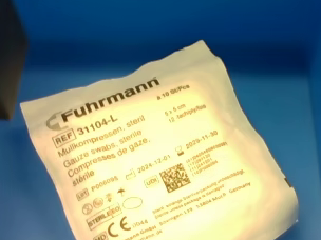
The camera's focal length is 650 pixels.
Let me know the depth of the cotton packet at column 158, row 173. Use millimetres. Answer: Approx. 224 mm.
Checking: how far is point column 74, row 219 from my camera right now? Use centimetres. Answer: Approx. 21.9 cm.
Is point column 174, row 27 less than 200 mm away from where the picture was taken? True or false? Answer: False.
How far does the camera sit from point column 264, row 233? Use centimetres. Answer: Approx. 21.8 cm.
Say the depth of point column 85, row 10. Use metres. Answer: Approx. 0.251 m.
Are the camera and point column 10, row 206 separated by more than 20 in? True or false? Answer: False.
